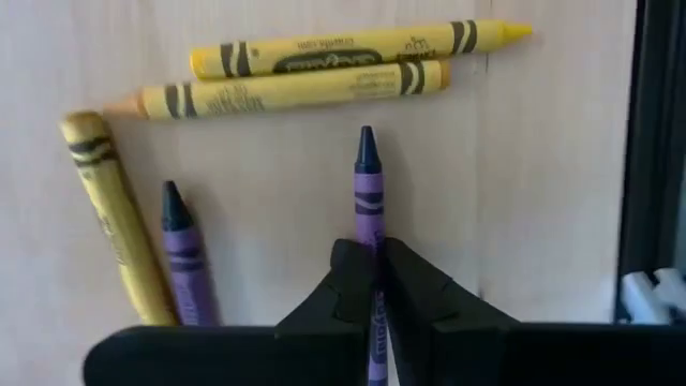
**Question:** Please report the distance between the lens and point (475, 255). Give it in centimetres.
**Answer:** 11.2 cm

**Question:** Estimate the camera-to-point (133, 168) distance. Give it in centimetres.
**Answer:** 9.3 cm

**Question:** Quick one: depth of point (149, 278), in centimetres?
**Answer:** 9.7 cm

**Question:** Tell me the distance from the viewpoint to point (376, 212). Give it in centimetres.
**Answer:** 9.6 cm

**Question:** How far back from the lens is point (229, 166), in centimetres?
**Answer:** 9.7 cm

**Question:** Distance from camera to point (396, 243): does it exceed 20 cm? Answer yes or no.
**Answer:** no

